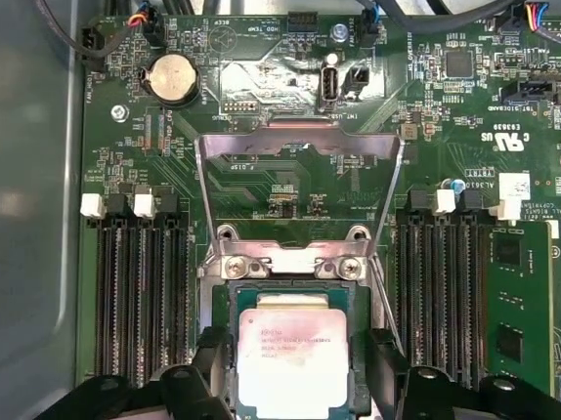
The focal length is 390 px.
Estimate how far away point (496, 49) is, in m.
0.166
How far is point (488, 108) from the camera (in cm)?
16.5
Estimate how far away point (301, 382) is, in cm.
15.2
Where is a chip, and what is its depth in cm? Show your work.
Pixel: (457, 59)
Opposite edges: (446, 64), (472, 64)
Apparent size = 472 - 446 = 26 px
Physical size ≈ 1.1 cm
Depth = focal length × physical size / apparent size = 390 × 1.1 / 26 = 16.5 cm
